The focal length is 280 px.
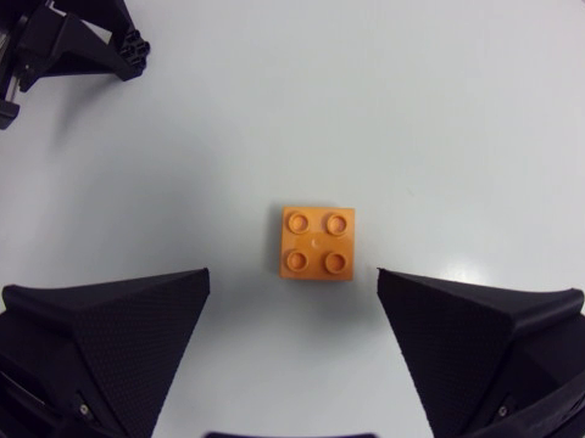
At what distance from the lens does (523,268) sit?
121 millimetres

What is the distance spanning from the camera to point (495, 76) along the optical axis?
0.454 ft

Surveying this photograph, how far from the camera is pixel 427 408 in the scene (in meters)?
0.07

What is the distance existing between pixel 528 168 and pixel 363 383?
0.537 ft

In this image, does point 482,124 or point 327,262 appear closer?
point 327,262

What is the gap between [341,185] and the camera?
140 millimetres

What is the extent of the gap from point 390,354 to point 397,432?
0.182 ft

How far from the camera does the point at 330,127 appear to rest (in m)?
0.14

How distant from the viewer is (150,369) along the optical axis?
0.07 meters

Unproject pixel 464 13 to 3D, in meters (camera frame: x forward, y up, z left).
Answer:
(0.148, 0.168, -0.143)

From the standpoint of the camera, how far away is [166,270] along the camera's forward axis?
0.472 ft

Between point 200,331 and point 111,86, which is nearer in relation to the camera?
point 200,331

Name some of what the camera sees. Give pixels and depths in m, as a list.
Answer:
- orange brick (317,243): 0.118 m

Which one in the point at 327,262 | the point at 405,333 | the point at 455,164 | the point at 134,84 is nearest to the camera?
the point at 405,333

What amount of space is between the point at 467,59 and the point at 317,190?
0.482 ft

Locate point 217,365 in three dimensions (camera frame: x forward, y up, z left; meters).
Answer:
(0.133, -0.081, 0.041)

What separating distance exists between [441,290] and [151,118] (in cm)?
18.6

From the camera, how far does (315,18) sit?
159mm
